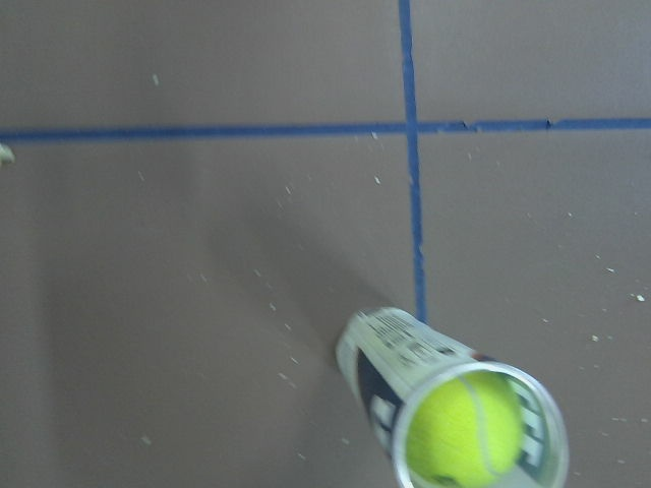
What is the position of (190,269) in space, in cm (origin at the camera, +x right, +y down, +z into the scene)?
(-11.3, 2.0, 39.6)

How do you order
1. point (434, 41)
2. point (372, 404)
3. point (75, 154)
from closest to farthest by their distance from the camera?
point (372, 404) → point (75, 154) → point (434, 41)

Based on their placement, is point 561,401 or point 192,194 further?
point 561,401

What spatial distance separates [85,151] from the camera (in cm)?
38.7

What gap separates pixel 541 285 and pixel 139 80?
39.0 centimetres

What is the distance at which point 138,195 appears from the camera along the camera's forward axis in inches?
15.43

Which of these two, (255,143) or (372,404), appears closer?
(372,404)

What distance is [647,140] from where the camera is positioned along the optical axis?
433mm

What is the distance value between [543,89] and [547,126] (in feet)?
0.108

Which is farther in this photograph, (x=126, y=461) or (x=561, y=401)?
(x=561, y=401)

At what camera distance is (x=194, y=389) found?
0.397 meters

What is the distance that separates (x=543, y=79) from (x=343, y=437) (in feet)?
1.191

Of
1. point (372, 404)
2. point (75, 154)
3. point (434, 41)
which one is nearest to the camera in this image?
point (372, 404)

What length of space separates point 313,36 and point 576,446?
437mm

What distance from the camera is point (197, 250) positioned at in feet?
1.301

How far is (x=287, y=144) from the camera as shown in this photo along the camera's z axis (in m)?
0.402

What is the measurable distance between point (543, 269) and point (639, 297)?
0.319 ft

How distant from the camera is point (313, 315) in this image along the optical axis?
40.6cm

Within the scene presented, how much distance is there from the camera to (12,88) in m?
0.380

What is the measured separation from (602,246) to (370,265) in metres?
0.216

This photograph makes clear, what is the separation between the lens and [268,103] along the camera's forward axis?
1.311 feet

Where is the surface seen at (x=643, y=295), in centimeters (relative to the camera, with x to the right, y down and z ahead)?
(29.4, 4.6, 43.5)

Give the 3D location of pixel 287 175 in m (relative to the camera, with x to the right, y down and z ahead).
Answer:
(-0.033, -0.060, 0.402)
